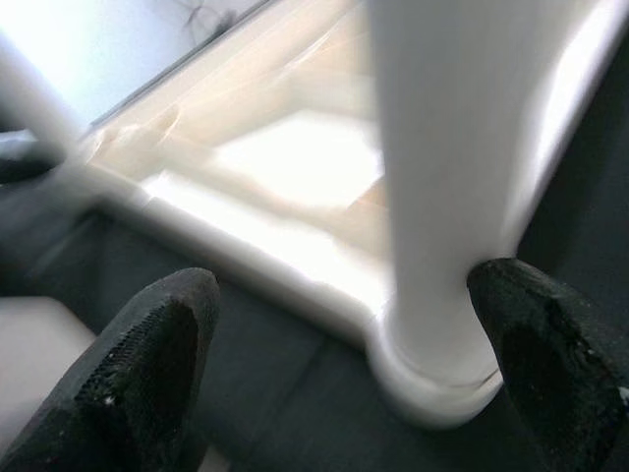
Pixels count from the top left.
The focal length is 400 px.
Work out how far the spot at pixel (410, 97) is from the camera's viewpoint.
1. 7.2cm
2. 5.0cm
1. 7.2cm

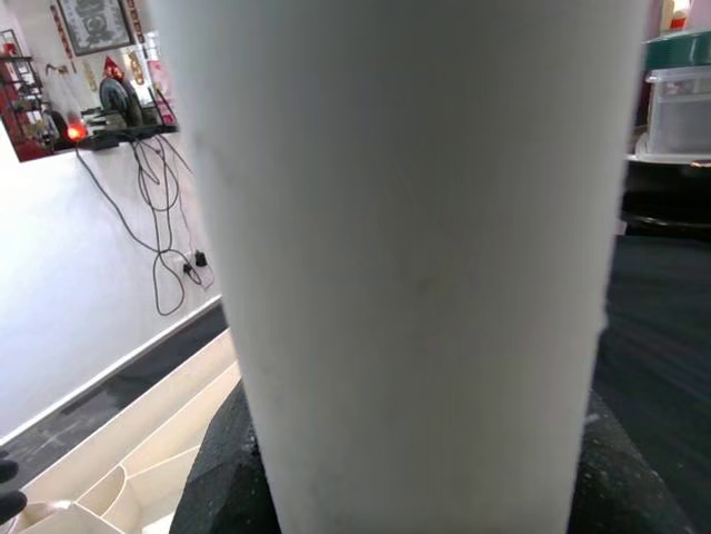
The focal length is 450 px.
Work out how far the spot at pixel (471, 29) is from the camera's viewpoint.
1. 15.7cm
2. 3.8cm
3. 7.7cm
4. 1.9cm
2. 3.8cm

